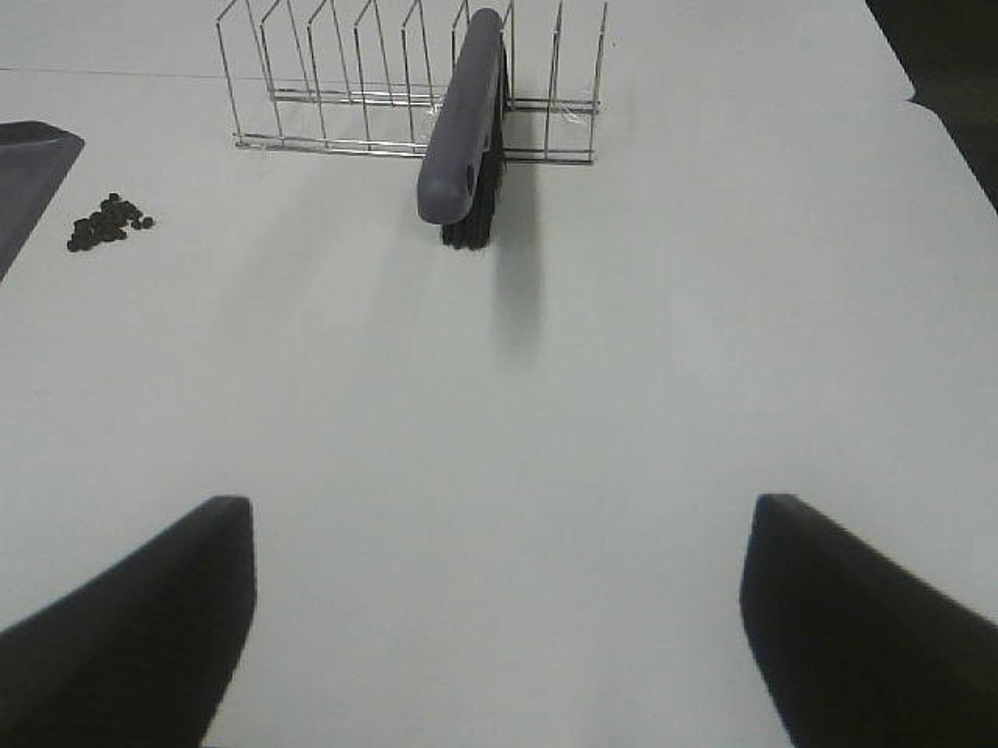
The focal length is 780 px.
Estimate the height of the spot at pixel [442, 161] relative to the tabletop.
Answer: roughly 0.134 meters
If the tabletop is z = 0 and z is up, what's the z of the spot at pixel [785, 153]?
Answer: roughly 0.000 meters
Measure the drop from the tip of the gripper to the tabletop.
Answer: roughly 0.251 meters
